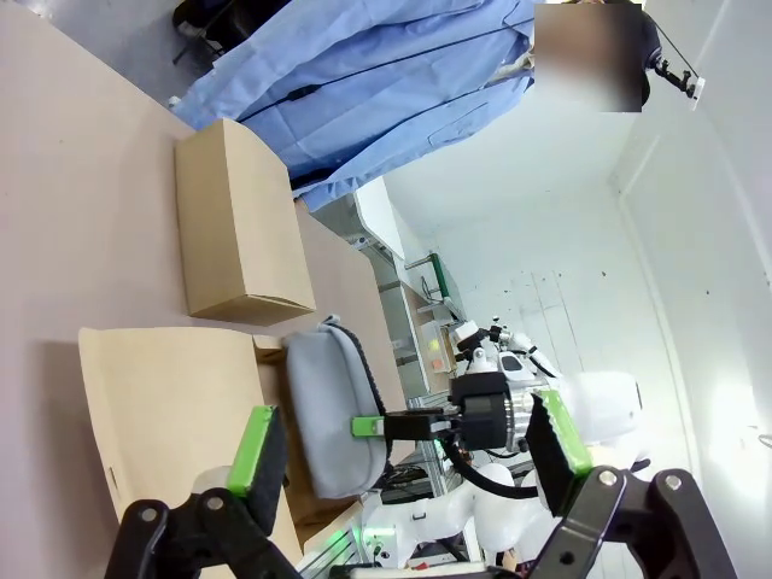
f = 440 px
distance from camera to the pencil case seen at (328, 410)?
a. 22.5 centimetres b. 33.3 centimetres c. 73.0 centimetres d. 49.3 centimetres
d
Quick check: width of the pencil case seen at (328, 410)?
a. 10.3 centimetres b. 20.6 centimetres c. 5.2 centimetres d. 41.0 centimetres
a
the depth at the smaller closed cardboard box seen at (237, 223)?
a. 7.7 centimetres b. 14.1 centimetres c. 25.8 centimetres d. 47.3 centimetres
d
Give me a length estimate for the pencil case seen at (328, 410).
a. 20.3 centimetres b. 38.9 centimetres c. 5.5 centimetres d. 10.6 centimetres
a
